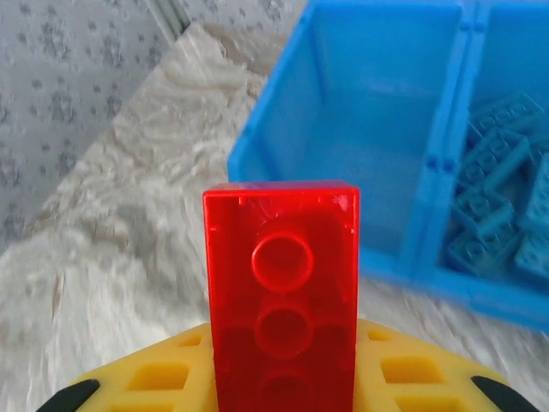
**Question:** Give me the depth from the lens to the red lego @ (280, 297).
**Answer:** About 71 millimetres.

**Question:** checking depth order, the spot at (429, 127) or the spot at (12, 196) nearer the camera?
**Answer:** The spot at (429, 127).

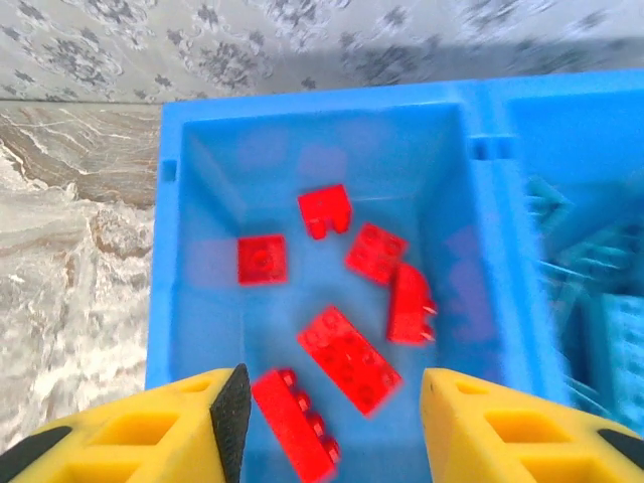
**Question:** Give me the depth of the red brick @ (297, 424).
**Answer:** About 218 millimetres.

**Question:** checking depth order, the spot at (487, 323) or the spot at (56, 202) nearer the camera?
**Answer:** The spot at (487, 323).

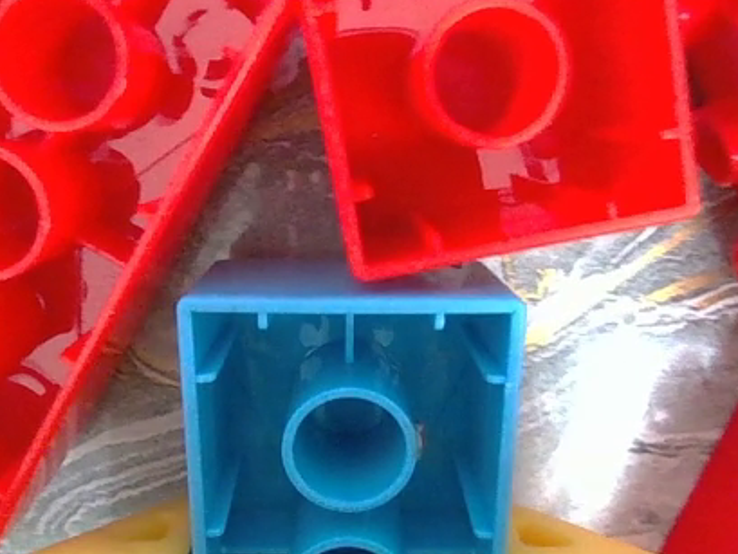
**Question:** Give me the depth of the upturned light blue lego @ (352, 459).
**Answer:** About 77 millimetres.

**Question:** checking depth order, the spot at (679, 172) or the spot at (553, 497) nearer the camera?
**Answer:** The spot at (679, 172).

